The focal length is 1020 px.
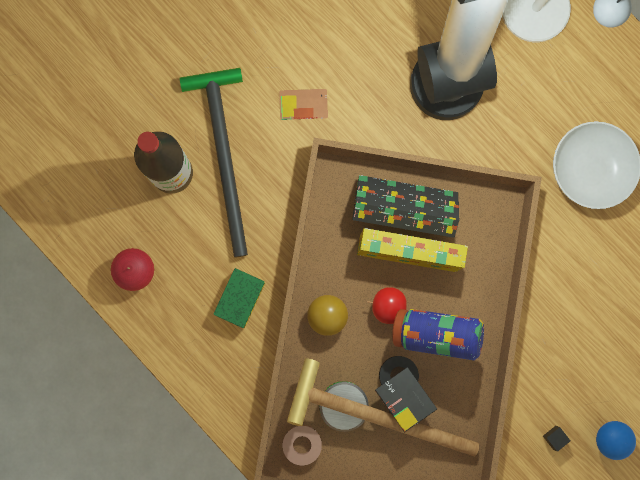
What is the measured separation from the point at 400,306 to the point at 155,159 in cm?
48.9

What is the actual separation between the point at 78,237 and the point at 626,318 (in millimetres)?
985

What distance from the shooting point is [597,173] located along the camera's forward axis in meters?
1.839

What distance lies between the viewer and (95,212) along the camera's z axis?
71.50 inches

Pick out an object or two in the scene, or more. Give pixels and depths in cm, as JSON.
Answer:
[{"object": "jar", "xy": [438, 333], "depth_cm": 168.1}, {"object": "box", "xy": [406, 206], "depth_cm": 174.6}]

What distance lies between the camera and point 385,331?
5.926 feet

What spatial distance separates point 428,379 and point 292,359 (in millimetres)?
242

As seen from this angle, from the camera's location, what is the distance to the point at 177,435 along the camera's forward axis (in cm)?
260.6

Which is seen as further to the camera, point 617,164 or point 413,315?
point 617,164

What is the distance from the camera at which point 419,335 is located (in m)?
1.691

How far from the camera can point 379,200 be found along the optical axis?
1.749 metres

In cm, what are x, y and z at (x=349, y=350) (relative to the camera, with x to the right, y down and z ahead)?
(5.2, 19.5, 180.2)

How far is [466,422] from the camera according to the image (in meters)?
1.795

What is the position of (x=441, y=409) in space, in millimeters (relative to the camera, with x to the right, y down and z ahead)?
(214, 298, 1796)

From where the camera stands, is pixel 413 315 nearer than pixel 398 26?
Yes

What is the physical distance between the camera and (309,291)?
1809 millimetres

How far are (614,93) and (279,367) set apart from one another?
784 millimetres
